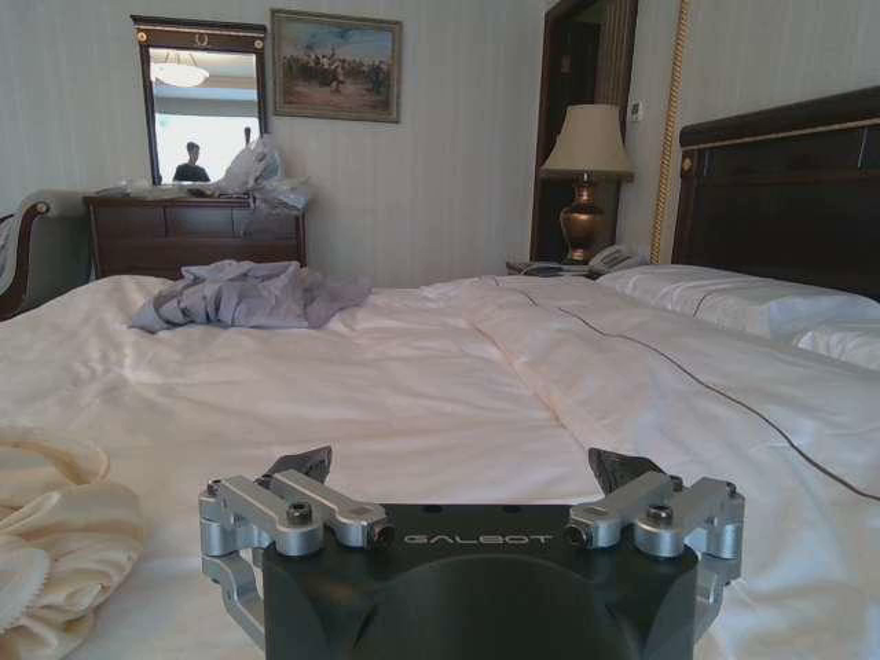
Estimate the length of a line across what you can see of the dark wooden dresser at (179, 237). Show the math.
Physical span ≈ 113.8 cm
Edge pixels: (92, 237), (304, 237)
Apparent span = 304 - 92 = 212 px
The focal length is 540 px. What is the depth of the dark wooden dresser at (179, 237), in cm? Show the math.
Distance from the camera = focal length · physical span / apparent span = 540 · 113.8 / 212 = 289.9 cm
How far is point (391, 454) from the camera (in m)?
0.607
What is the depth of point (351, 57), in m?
3.387
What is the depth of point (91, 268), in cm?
337.0
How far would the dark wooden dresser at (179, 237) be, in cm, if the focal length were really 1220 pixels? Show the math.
Distance from the camera = focal length · physical span / apparent span = 1220 · 113.8 / 212 = 654.9 cm
